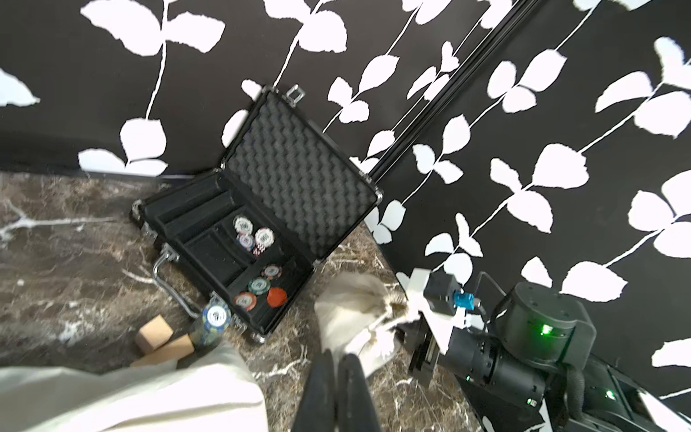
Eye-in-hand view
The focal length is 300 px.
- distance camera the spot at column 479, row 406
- About 0.83 meters from the camera.
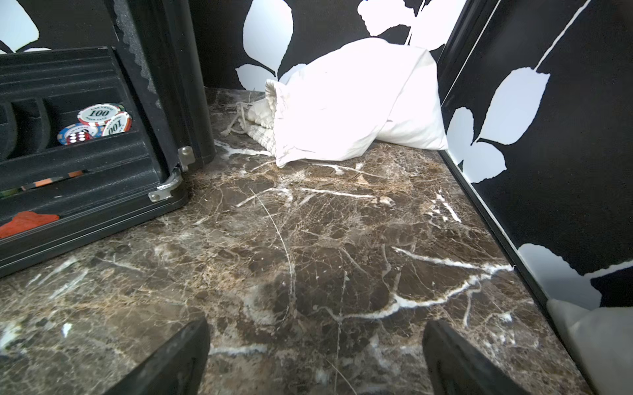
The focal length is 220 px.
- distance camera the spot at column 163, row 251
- About 0.18 meters from the camera.
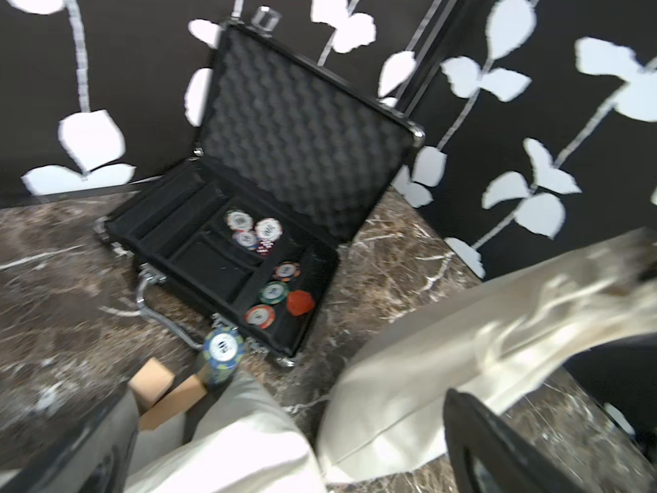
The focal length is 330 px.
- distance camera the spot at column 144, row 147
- About 0.47 meters from the camera.
